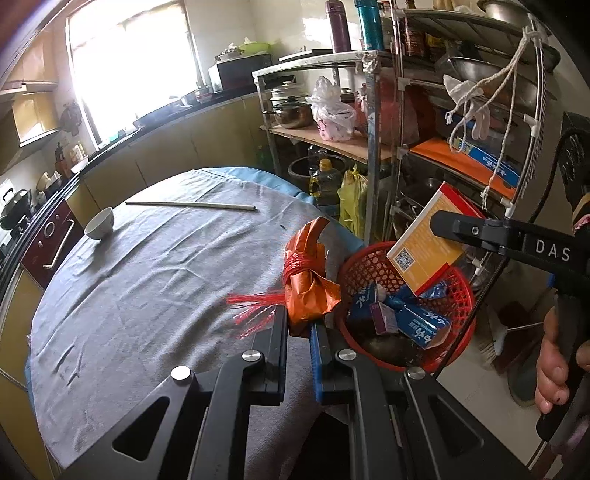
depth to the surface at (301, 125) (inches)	34.0
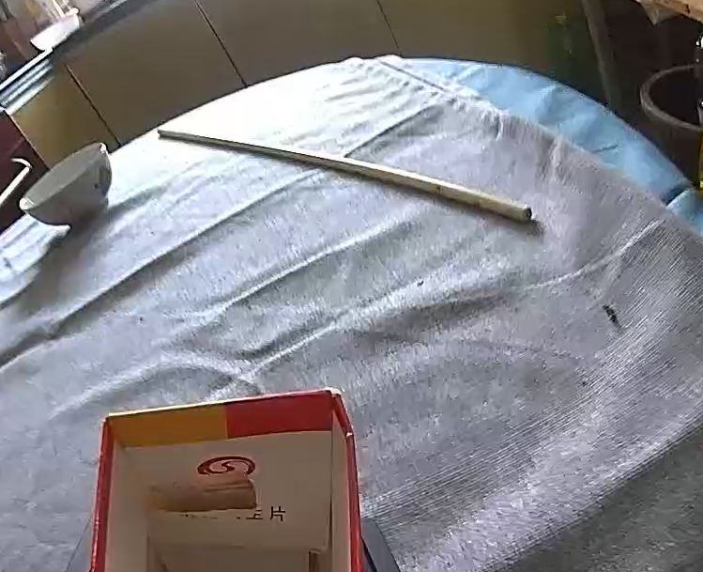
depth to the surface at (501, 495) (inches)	7.7
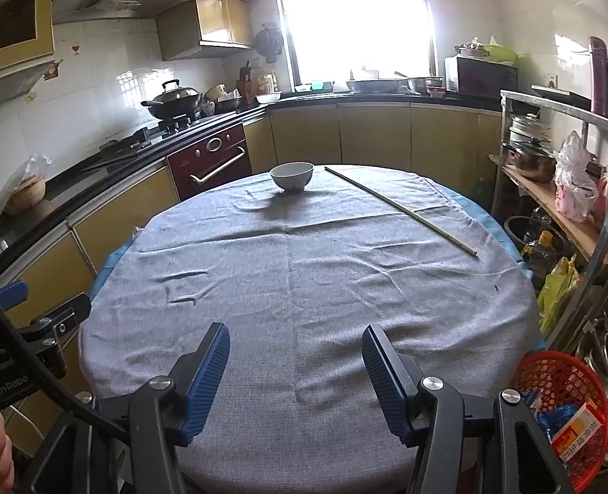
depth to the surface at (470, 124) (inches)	51.4
